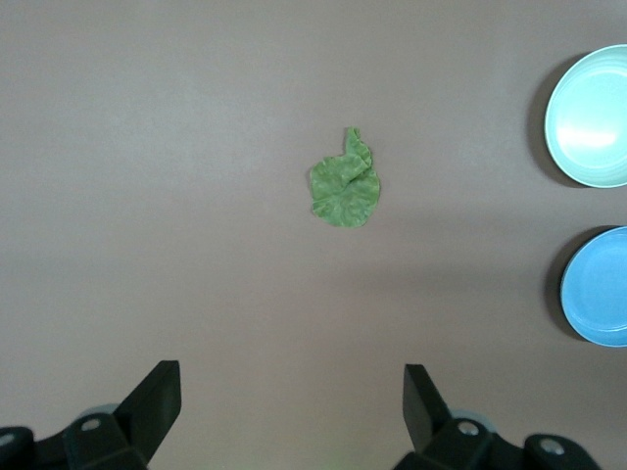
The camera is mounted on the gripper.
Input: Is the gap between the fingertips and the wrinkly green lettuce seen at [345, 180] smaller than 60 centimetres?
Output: Yes.
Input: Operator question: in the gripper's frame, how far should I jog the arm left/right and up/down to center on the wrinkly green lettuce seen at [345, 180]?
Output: Right by 5.3 centimetres, up by 11.4 centimetres.
